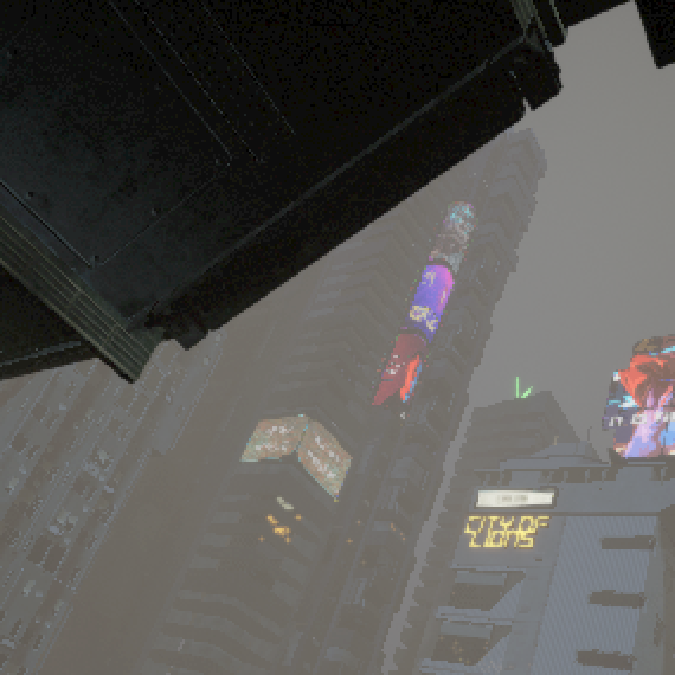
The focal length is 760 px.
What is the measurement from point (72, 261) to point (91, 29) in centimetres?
263

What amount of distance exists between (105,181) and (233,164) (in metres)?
1.48

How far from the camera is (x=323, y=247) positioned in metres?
10.3

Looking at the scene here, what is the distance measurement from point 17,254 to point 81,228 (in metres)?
0.80

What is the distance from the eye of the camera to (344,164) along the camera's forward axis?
9520mm

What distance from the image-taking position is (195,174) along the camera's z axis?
9.37m

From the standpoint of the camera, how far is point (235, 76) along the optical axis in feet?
29.1

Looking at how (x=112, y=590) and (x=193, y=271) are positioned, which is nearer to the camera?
(x=193, y=271)

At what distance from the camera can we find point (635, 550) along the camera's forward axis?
228 ft

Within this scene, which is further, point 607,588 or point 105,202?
point 607,588

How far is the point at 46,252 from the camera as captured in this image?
961 cm

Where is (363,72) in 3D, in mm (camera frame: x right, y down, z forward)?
(290, -2777, 9013)

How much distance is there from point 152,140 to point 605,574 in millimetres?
70896

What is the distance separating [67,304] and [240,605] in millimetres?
69065

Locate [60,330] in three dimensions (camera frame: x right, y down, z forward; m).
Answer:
(-3.81, -0.01, 10.68)

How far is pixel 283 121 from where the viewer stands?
919cm

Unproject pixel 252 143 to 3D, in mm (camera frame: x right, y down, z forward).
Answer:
(-968, -2107, 9266)

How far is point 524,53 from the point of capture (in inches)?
361

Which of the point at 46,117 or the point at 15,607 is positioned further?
the point at 15,607

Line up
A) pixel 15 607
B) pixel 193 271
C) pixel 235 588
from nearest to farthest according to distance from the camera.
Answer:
pixel 193 271 → pixel 15 607 → pixel 235 588

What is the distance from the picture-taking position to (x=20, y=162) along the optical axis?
9045 mm

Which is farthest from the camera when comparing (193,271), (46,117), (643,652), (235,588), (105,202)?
(235,588)

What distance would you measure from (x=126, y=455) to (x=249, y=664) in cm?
2489
